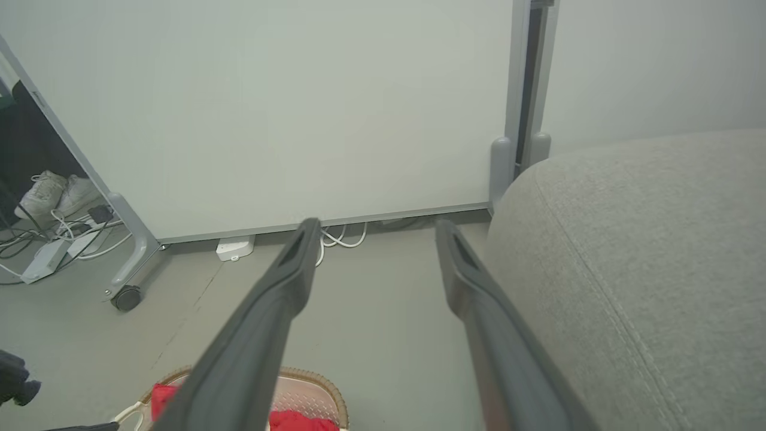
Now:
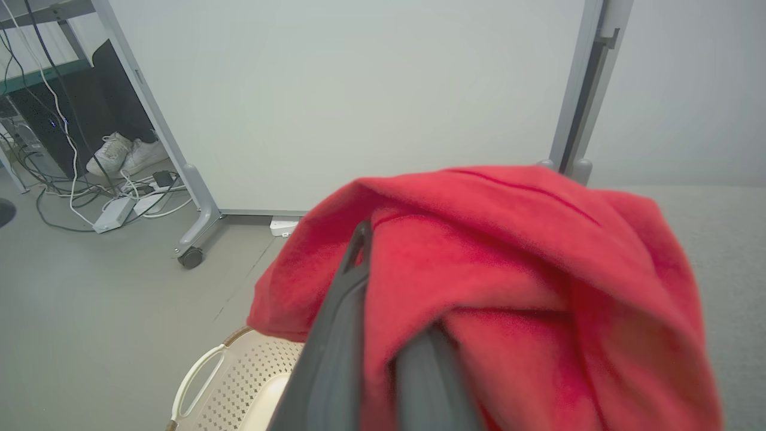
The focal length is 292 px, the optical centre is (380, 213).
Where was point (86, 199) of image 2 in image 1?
[17, 247]
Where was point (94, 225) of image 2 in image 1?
[22, 275]
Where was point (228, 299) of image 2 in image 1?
[168, 340]
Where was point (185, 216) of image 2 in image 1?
[125, 252]
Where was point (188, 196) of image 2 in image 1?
[127, 230]
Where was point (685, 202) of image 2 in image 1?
[658, 154]
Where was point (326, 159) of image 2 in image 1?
[264, 167]
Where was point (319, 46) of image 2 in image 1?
[232, 39]
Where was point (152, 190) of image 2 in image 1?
[88, 228]
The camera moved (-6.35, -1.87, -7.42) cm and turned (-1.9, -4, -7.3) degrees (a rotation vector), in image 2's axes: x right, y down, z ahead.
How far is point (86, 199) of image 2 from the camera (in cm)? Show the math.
In image 1: (17, 247)
Lens distortion: too large to triangulate
Estimated depth ≈ 126.1 cm
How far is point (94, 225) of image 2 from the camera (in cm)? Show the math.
In image 1: (22, 275)
Lens distortion: too large to triangulate
Estimated depth ≈ 104.6 cm
